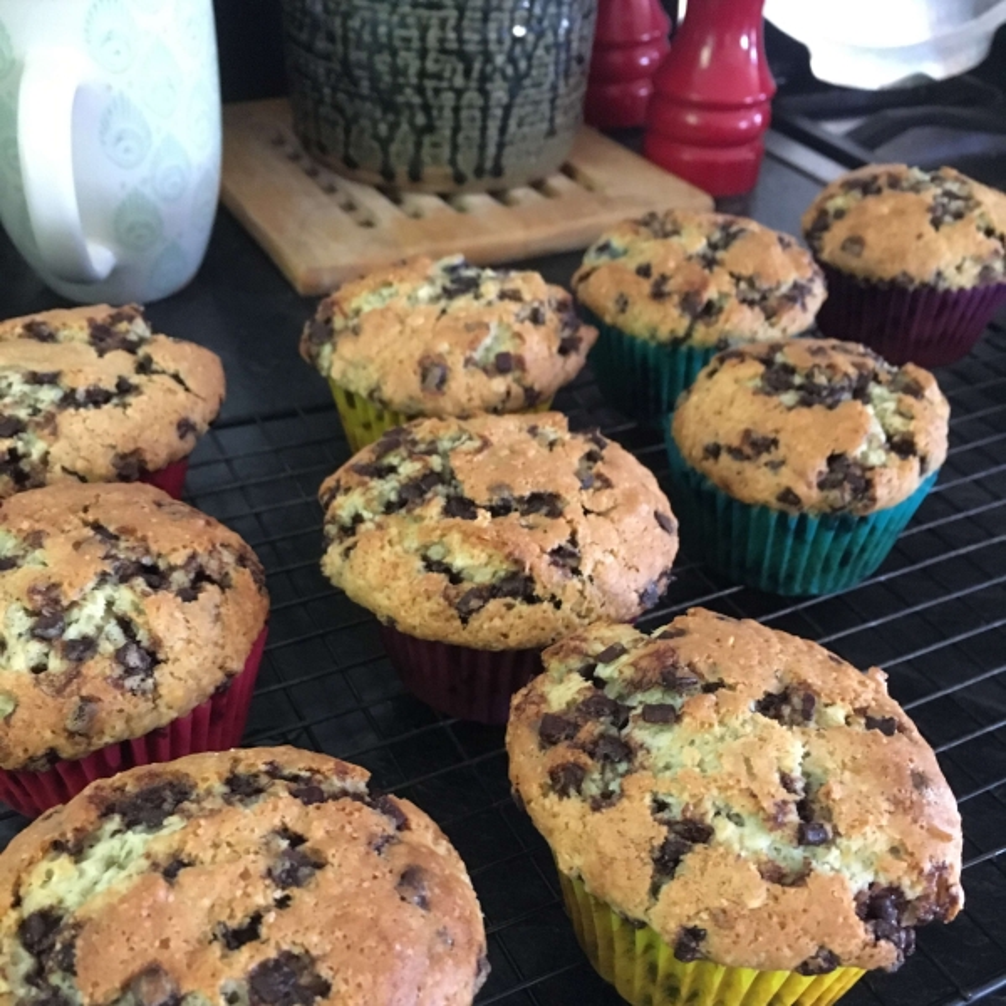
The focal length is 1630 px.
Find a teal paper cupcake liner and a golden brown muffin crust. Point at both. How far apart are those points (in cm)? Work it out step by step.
Teal paper cupcake liner: at (782, 537), depth ≈ 39.1 cm
Golden brown muffin crust: at (738, 793), depth ≈ 30.4 cm
Difference across the image ≈ 5.1 cm
Depth difference = 39.1 − 30.4 = 8.7 cm
Distance = √(difference across the image² + depth difference²) = √(5.1² + 8.7²) = 10.1 cm
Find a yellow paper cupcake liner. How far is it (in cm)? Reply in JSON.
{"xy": [376, 416], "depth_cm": 41.4}
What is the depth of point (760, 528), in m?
0.39
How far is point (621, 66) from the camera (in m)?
0.58
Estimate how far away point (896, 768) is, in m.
0.31
